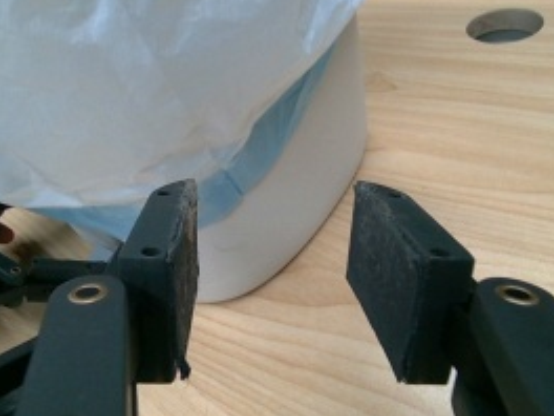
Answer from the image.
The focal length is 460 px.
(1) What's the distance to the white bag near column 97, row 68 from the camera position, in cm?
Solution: approx. 11.9 cm
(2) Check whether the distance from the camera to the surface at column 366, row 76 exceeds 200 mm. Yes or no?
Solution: yes
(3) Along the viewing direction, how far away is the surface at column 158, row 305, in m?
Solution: approx. 0.075 m
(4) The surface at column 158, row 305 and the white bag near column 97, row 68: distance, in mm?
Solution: approx. 75 mm
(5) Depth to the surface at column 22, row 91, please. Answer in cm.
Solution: approx. 12.1 cm
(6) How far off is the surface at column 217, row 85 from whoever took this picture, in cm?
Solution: approx. 14.0 cm
